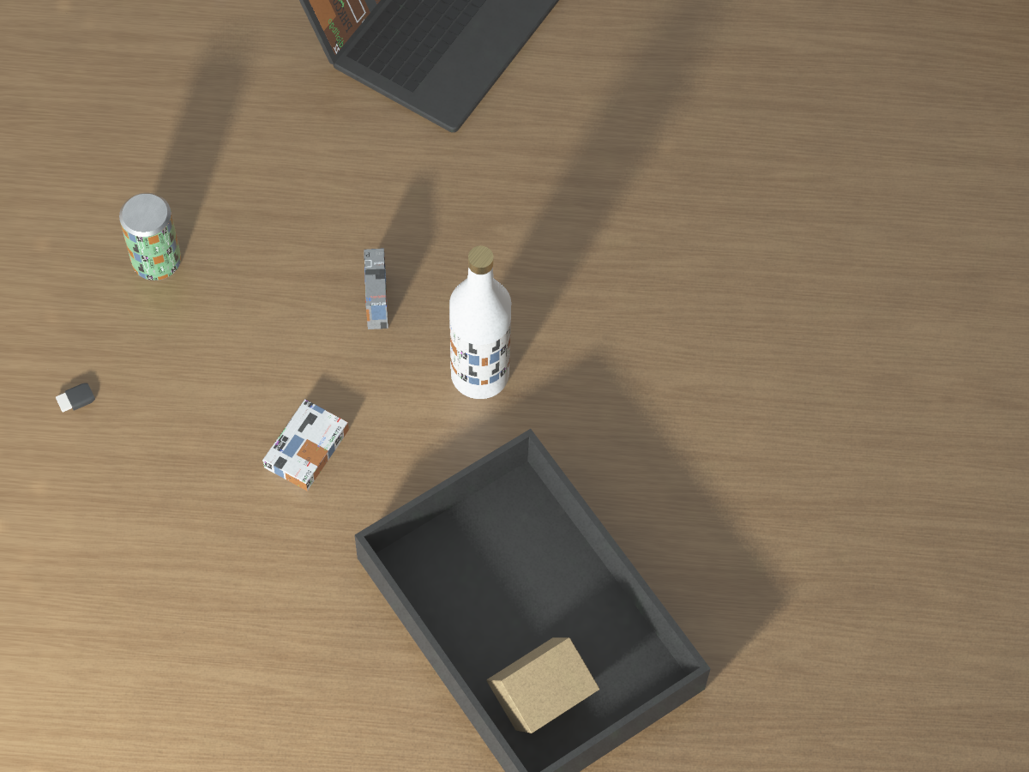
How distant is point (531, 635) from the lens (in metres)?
2.765

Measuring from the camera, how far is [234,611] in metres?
2.776

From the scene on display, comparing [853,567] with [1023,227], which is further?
[1023,227]

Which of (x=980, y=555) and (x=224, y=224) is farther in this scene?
(x=224, y=224)

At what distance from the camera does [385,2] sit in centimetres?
318.0

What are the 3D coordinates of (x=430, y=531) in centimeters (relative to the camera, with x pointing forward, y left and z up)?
(282.5, 10.5, -18.2)

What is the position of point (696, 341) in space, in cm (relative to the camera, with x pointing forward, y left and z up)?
(295.6, -23.9, 5.8)

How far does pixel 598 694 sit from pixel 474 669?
6.08 inches

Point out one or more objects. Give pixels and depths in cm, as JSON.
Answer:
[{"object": "box", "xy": [543, 684], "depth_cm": 264.7}, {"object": "bottle", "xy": [480, 329], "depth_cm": 274.6}]

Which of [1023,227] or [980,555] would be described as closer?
[980,555]

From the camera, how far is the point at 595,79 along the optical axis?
3.141 m

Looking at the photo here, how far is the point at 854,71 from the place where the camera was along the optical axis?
3.154m

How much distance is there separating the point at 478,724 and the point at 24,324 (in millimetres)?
818

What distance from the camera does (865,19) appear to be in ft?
10.481

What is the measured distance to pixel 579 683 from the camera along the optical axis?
2.658m

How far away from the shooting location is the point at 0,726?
270.4 cm

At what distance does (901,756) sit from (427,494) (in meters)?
0.655

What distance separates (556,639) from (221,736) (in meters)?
0.418
